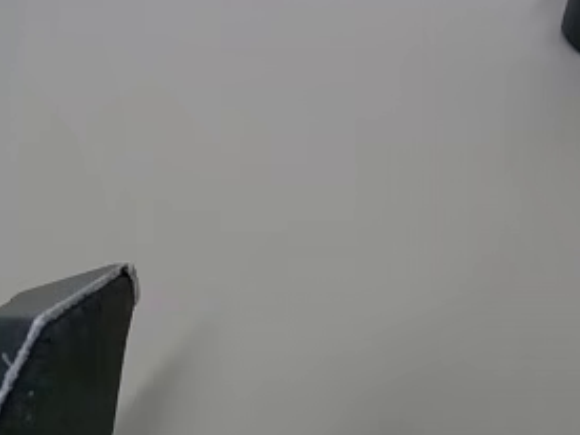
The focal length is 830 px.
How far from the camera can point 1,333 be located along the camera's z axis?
7.6 cm

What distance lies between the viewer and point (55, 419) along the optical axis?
0.077 m

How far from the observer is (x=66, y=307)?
0.083 metres

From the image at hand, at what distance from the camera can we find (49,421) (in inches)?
2.95

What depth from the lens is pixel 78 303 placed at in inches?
3.42

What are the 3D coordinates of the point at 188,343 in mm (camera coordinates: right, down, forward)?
(-17, 21, 142)

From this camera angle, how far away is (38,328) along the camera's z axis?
76 mm

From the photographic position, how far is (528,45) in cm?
25.9

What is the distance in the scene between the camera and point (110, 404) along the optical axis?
0.099 m

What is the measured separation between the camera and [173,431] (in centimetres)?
12.7
